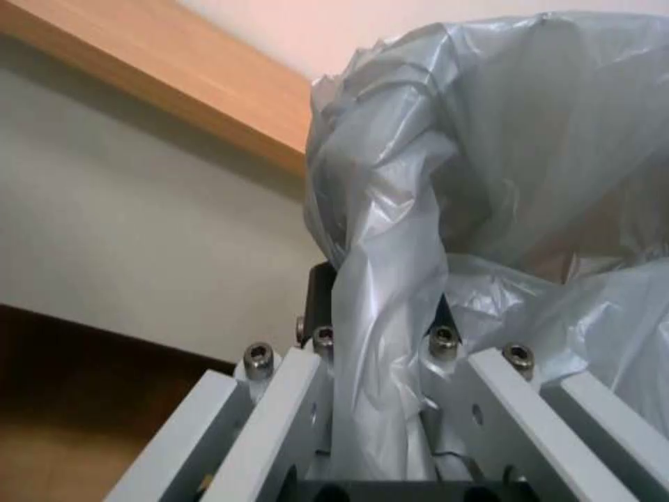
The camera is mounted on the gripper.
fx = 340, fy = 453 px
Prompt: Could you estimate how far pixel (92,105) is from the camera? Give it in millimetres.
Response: 190 mm

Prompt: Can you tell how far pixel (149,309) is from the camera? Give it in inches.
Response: 10 in

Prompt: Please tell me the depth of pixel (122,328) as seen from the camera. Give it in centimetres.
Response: 25 cm

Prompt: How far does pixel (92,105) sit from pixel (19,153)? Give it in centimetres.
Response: 5 cm

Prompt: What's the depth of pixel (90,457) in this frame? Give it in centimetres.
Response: 41 cm

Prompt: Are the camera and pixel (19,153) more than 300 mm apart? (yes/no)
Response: no

